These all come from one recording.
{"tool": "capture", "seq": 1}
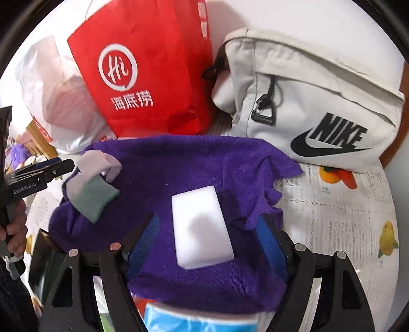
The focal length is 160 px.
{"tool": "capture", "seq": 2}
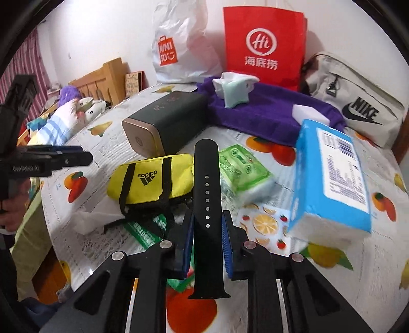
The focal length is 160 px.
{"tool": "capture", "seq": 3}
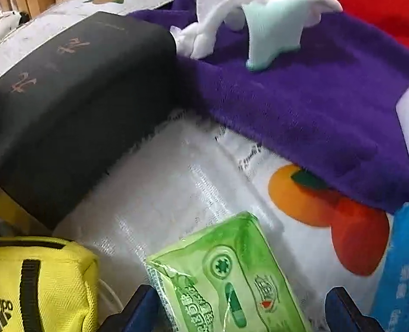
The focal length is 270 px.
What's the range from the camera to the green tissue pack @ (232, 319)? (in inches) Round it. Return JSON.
{"answer_in": 3}
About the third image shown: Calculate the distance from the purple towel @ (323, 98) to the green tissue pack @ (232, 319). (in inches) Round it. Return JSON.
{"answer_in": 7}
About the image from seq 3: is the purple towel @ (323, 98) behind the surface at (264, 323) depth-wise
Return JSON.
{"answer": true}
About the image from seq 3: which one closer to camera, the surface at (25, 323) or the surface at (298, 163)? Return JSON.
{"answer": "surface at (25, 323)"}
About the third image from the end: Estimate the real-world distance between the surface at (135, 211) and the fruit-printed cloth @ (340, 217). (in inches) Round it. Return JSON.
{"answer_in": 11}
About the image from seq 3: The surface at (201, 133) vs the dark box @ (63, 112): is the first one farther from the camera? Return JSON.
{"answer": true}
